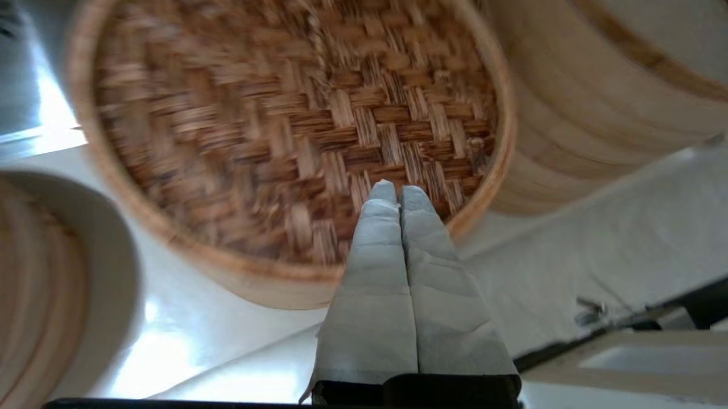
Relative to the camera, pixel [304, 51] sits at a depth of 21.0 centimeters.
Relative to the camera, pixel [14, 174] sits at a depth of 39.5 centimeters.
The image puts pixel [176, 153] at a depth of 18.5 centimeters.
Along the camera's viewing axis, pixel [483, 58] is 24.9 centimeters out.
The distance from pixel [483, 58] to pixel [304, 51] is 12.2 centimeters.
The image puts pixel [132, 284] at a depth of 37.8 centimeters.
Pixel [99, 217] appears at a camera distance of 39.3 centimeters.
